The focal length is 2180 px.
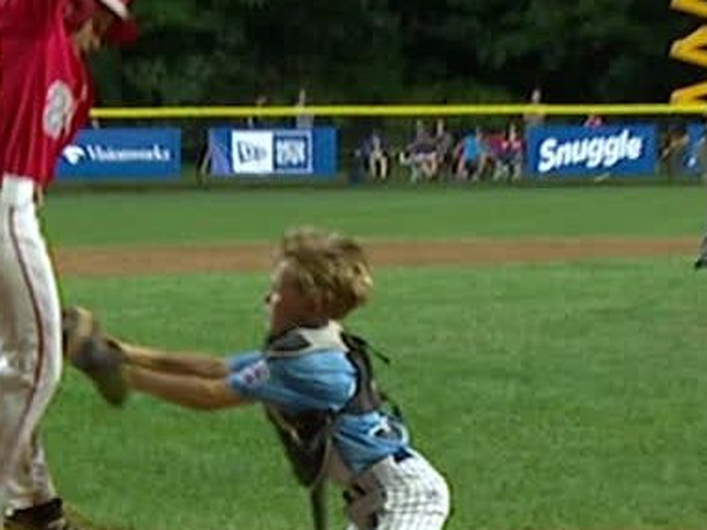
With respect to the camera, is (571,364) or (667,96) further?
(667,96)

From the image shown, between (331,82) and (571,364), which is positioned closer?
(571,364)

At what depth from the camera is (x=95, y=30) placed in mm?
6649

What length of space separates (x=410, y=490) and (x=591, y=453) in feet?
11.8

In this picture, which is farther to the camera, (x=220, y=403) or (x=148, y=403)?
(x=148, y=403)

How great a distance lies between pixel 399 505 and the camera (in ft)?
20.3

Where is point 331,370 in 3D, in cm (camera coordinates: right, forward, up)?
(-6, 605, -29)

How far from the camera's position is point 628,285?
17052mm

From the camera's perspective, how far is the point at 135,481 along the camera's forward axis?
9283 mm

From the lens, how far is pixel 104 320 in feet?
49.6

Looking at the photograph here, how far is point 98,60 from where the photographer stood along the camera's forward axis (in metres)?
49.1

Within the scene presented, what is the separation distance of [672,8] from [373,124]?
1279 centimetres

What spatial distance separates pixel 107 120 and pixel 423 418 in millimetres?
27495

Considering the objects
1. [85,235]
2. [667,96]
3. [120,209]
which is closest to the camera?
[85,235]

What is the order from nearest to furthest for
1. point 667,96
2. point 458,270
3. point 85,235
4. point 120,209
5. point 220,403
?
point 220,403 → point 458,270 → point 85,235 → point 120,209 → point 667,96

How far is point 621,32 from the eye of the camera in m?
49.7

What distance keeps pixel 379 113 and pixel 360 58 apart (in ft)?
45.4

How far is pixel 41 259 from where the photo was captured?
6.44 m

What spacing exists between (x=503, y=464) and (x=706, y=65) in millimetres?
36002

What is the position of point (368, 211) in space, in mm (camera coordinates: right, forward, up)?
(203, 29782, 730)

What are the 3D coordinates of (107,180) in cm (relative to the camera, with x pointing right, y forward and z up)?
(-411, 3678, 142)

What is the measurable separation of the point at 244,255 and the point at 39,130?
50.6 feet

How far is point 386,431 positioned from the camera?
6249 millimetres
